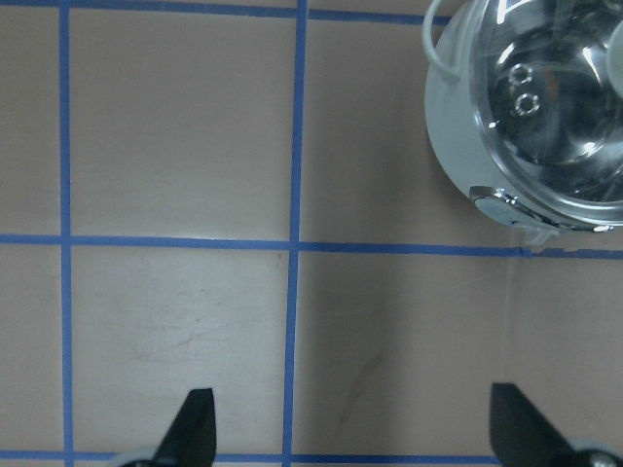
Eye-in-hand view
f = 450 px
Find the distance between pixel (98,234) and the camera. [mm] Maybe 476 mm.
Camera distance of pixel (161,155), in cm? 47.1 cm or so.
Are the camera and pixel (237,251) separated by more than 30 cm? yes
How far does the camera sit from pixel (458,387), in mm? The depth is 504 mm.
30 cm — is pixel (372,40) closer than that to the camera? no
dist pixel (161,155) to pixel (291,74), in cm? ~16.0 cm
